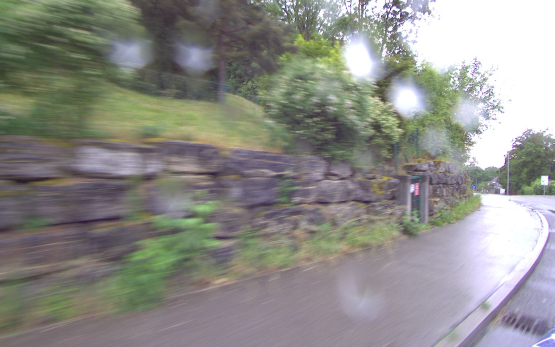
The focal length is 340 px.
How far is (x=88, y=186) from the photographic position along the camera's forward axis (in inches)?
140

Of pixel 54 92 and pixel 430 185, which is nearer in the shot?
pixel 54 92

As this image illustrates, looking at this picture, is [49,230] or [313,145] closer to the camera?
[49,230]

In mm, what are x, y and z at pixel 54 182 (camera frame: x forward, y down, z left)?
(3381, 83, 2230)

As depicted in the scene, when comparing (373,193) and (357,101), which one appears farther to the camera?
(373,193)

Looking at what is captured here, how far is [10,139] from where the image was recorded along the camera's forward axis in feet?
10.5

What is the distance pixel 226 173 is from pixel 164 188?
1.16 meters

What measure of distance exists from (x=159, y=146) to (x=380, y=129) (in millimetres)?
6028

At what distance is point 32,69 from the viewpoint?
3.61 metres

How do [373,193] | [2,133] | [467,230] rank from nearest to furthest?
[2,133] → [373,193] → [467,230]

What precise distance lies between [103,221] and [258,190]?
2.23m

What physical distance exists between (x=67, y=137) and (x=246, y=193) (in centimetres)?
240

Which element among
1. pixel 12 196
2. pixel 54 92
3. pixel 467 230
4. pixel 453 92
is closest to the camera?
pixel 12 196

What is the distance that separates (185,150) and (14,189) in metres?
1.87

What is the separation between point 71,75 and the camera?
13.1 feet

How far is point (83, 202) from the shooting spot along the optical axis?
11.5 feet

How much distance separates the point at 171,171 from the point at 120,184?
2.93ft

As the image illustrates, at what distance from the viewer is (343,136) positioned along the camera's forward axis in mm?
6684

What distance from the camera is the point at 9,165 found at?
10.3 ft

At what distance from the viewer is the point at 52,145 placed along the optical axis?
11.5 feet

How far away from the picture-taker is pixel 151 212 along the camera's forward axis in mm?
4085

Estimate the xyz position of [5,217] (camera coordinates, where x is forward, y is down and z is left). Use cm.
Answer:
(301, 38, 243)

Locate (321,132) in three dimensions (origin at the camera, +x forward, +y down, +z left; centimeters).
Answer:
(634, -72, -81)
